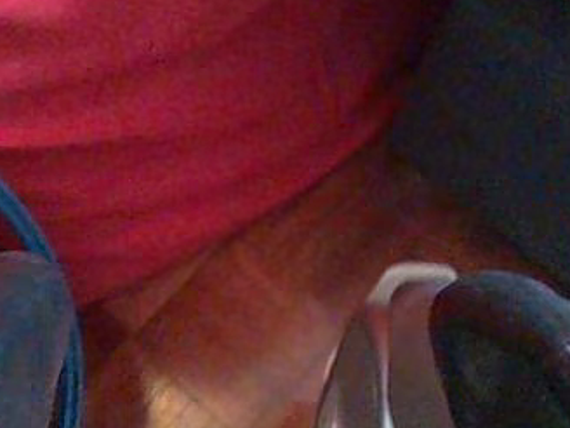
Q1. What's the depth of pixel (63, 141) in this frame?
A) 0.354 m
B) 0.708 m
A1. A

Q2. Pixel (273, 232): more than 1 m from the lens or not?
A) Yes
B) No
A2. B

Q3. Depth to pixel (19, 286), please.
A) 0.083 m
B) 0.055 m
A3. A

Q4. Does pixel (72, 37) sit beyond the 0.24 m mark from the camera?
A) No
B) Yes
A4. B

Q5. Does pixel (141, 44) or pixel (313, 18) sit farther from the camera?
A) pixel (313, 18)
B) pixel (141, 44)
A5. A

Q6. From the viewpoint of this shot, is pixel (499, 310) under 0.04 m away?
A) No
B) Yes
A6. A

